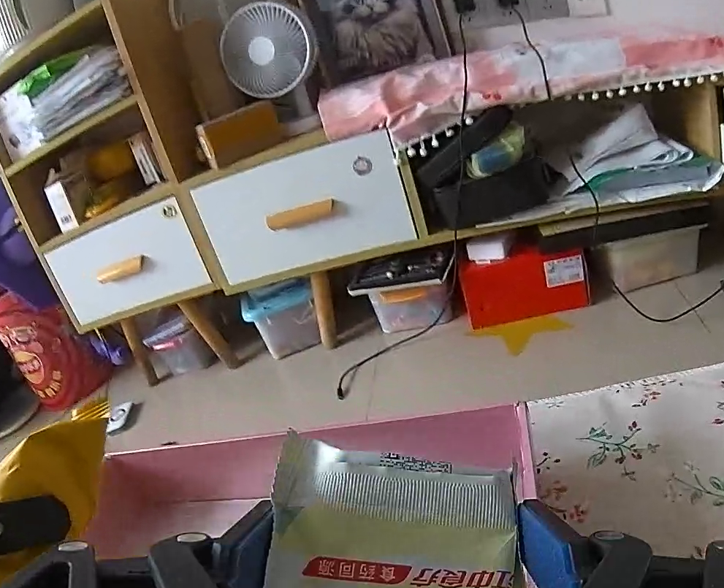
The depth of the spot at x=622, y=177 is 79.6 centimeters.
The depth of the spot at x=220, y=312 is 111.1 centimeters.
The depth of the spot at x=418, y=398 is 85.3 centimeters.
